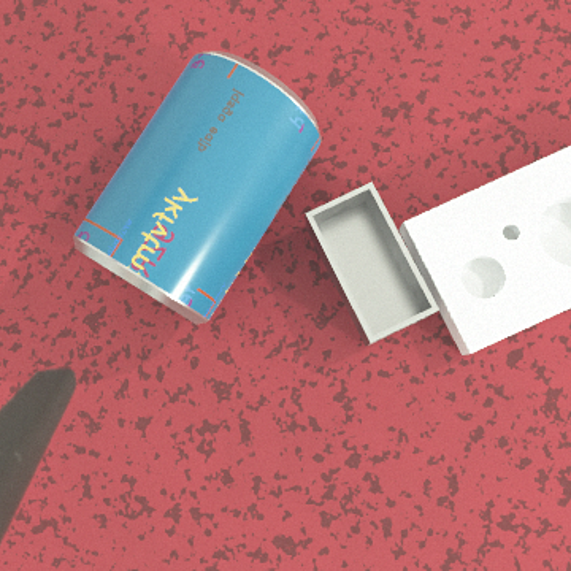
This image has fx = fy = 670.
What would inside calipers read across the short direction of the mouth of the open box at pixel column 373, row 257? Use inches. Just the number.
1.2
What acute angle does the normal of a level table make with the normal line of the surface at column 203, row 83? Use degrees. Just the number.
25
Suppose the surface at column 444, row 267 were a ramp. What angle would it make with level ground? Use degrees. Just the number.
0
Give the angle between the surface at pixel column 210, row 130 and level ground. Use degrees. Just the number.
1
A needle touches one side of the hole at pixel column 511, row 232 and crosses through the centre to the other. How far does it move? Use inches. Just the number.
0.3
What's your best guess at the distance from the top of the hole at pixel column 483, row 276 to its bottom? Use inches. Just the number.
0.3
